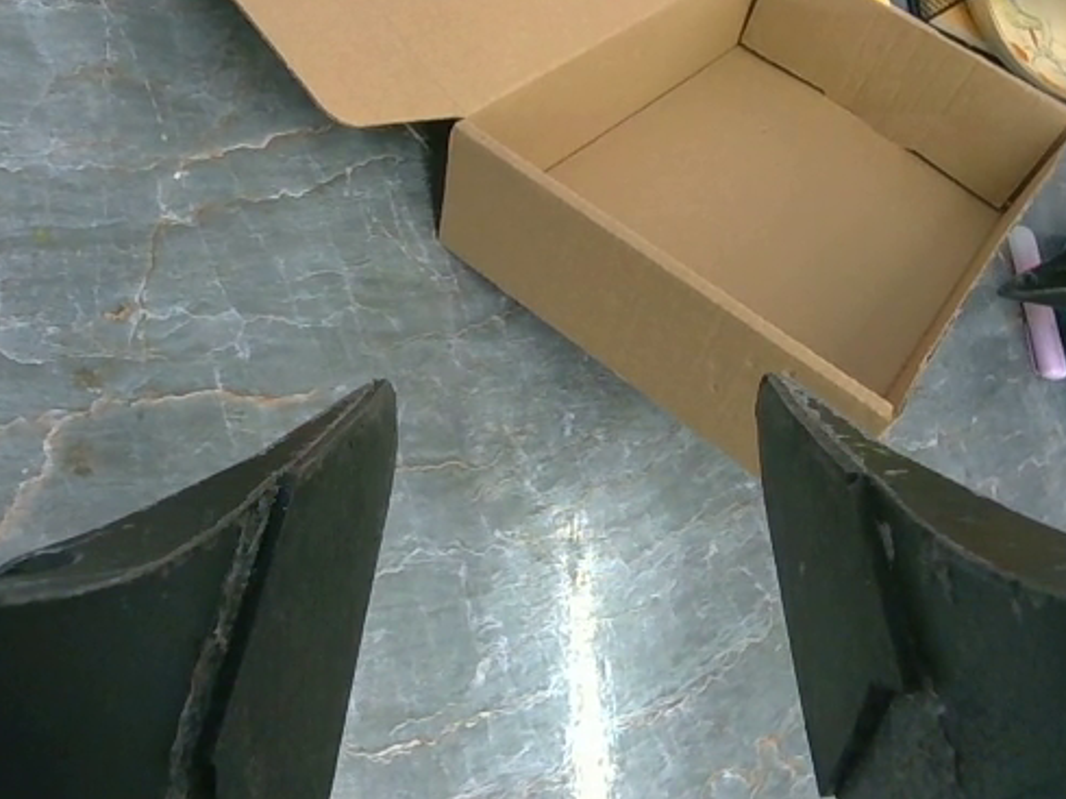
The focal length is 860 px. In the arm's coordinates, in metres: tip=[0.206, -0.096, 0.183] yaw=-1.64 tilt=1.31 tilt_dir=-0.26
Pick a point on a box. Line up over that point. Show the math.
Box: at (729, 166)
Spot straight below the gripper: (271, 498)
Error right in the picture: about 0.198 m
Error up in the picture: about 0.175 m
Picture right, in the arm's axes = (cos(yaw), sin(yaw)) = (cos(-1.64), sin(-1.64)) = (-0.069, -0.998)
Picture up, in the arm's axes = (-sin(yaw), cos(yaw)) = (0.998, -0.069)
Move = error right * picture right + error up * picture up = 0.198 * (-0.069, -0.998) + 0.175 * (0.998, -0.069) = (0.161, -0.210) m
New position = tip + move = (0.206, -0.096) + (0.161, -0.210) = (0.367, -0.306) m
Distance to move = sqrt(0.161^2 + (-0.210)^2) = 0.265 m
Already lined up (within 0.02 m)? 0.265 >= 0.02, so no
